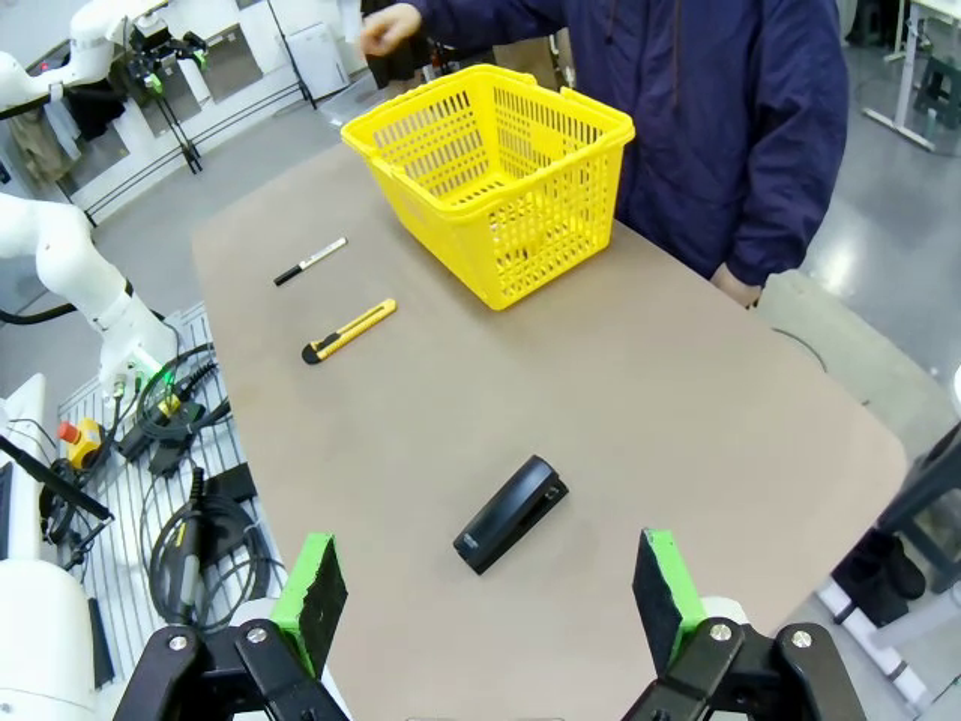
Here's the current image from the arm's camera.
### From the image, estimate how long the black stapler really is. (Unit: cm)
Roughly 11.2 cm

